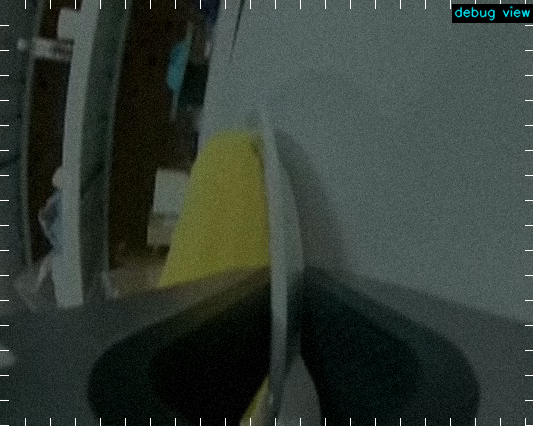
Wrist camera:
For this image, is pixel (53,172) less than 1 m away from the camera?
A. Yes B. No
B
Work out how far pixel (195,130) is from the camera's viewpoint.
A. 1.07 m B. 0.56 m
A
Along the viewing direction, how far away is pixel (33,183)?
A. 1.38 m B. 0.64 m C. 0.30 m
A
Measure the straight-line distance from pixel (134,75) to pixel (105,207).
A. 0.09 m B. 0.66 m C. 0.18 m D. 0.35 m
B
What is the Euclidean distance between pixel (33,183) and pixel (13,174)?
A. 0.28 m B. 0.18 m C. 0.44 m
B
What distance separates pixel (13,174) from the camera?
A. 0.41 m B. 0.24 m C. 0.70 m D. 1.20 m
D
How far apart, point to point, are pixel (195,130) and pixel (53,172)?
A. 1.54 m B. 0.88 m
B
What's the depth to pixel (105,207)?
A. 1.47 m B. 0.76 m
A
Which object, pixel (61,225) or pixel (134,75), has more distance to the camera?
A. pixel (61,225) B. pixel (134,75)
B
